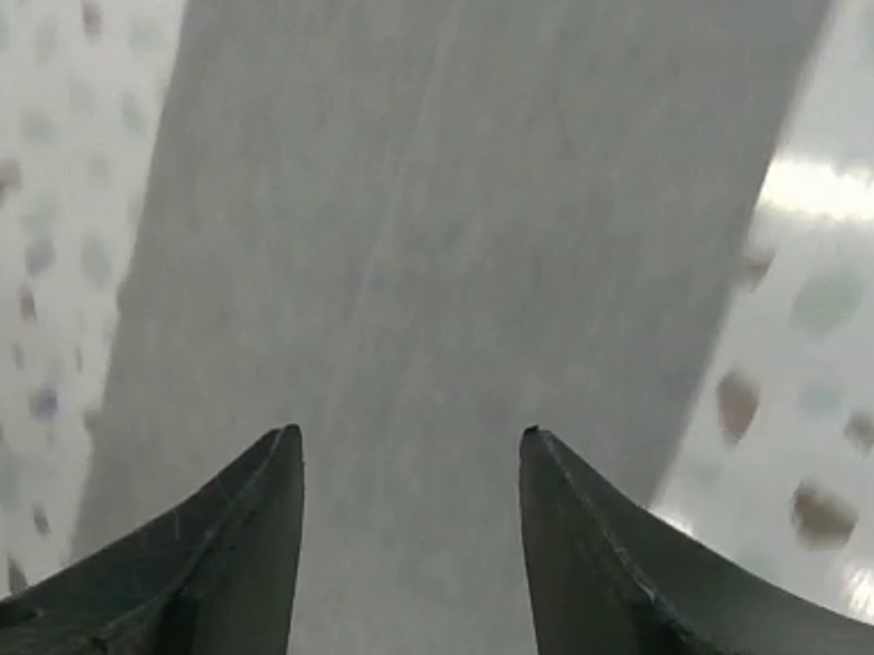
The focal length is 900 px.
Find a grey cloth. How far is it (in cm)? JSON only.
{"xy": [504, 19], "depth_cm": 28.5}
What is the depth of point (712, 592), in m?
0.082
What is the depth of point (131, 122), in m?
0.335
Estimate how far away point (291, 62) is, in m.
0.311
